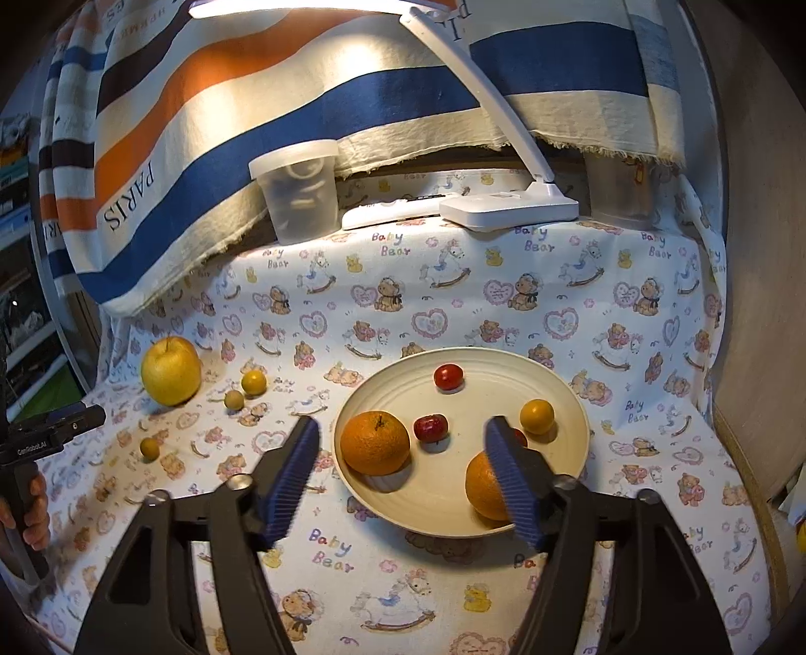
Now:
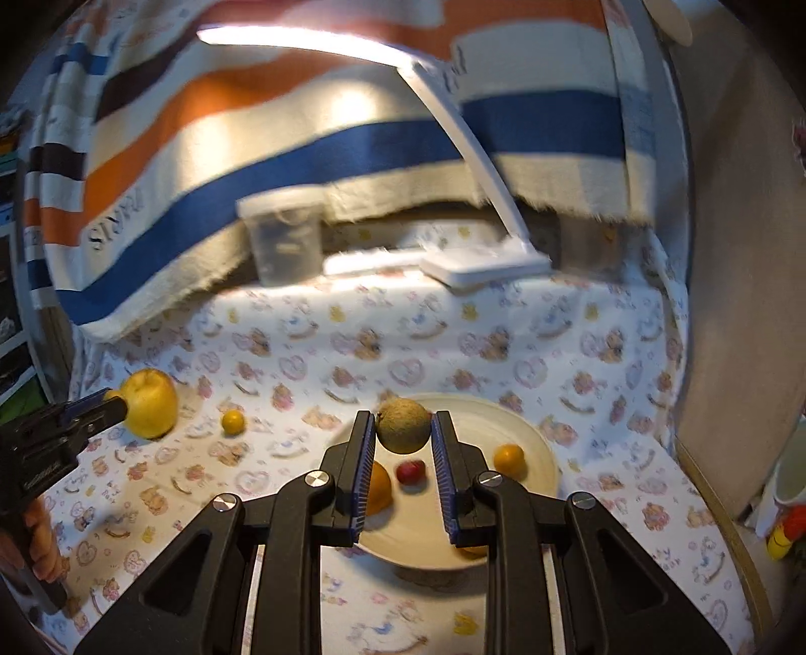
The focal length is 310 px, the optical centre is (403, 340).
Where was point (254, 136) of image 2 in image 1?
[261, 100]
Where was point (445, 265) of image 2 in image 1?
[464, 208]
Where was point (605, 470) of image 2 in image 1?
[640, 434]
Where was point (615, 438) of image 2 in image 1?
[651, 399]
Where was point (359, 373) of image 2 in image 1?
[381, 326]
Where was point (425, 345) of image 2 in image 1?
[448, 294]
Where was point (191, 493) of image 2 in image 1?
[209, 455]
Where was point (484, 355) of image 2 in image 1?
[511, 304]
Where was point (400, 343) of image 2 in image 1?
[422, 293]
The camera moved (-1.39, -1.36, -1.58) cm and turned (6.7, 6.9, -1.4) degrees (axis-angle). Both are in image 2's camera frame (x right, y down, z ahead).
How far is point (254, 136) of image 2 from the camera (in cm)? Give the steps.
Match in image 1: (261, 100)
Lens distortion: too large to triangulate
Depth by eye: about 29.2 cm
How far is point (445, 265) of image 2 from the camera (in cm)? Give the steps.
Match in image 1: (464, 208)
Lens distortion: too large to triangulate
Depth by eye: about 27.5 cm
